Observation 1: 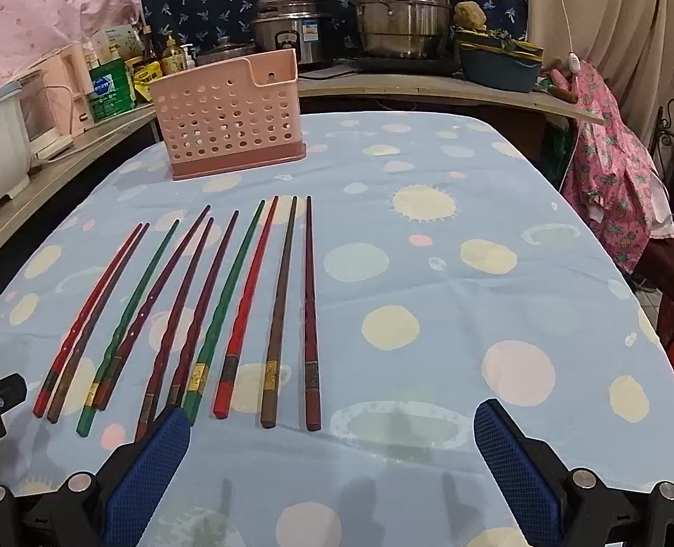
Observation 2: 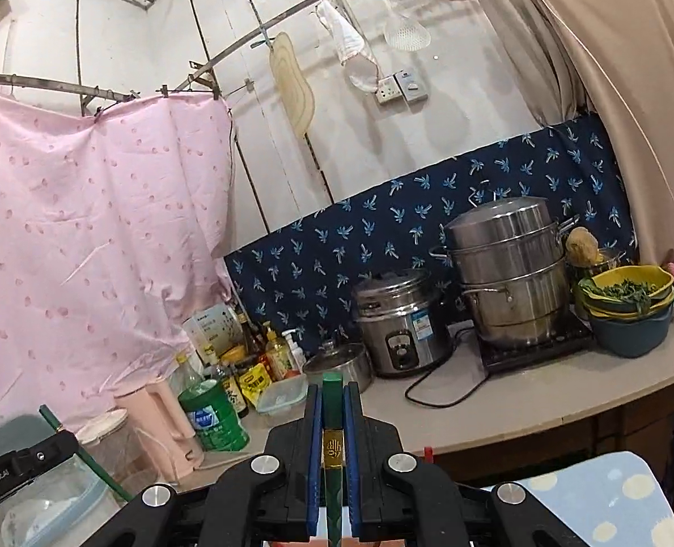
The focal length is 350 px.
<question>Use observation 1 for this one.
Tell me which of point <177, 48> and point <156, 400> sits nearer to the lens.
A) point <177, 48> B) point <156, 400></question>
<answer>B)</answer>
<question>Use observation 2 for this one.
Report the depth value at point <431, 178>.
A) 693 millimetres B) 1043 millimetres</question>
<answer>B)</answer>
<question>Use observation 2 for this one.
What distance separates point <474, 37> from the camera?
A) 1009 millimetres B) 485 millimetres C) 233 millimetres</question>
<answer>A)</answer>
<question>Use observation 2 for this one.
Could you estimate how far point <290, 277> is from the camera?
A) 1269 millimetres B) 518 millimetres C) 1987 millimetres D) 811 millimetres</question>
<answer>A)</answer>
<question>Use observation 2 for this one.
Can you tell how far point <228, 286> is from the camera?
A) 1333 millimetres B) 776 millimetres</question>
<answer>A)</answer>
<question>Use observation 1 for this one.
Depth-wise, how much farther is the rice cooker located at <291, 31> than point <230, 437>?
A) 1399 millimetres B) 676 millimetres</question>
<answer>B)</answer>
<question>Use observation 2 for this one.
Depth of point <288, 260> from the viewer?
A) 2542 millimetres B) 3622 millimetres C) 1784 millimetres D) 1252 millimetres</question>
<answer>D)</answer>
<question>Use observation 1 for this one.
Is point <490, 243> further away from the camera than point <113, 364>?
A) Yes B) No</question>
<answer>A)</answer>
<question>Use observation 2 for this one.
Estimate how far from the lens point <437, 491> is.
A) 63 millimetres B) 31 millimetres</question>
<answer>A)</answer>
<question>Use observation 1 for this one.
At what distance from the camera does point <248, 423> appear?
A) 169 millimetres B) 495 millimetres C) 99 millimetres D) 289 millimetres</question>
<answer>A)</answer>
